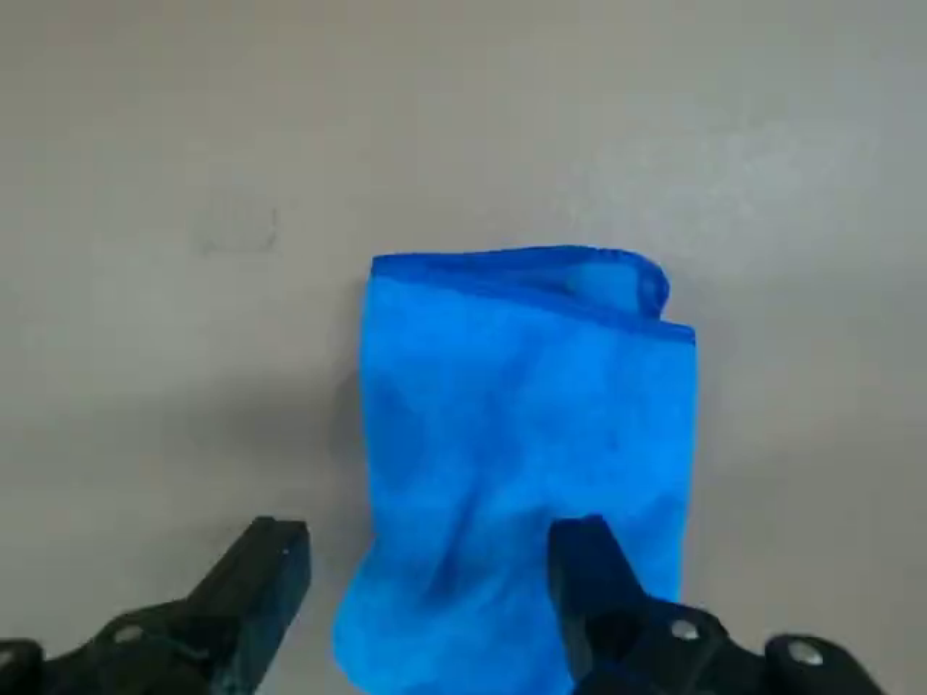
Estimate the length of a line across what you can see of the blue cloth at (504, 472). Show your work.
Actual span: about 9.8 cm
Edge pixels: (369, 460), (689, 490)
Apparent span = sqrt((689 - 369)^2 + (490 - 460)^2) = 321 px
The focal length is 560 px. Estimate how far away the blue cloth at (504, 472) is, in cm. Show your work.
Depth = focal length * actual span / apparent span = 560 * 9.8 / 321 = 17.1 cm
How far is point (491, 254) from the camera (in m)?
0.181
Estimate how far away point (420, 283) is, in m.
0.162
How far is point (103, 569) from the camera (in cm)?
21.7
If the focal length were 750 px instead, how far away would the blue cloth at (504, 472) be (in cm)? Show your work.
Depth = focal length * actual span / apparent span = 750 * 9.8 / 321 = 22.9 cm
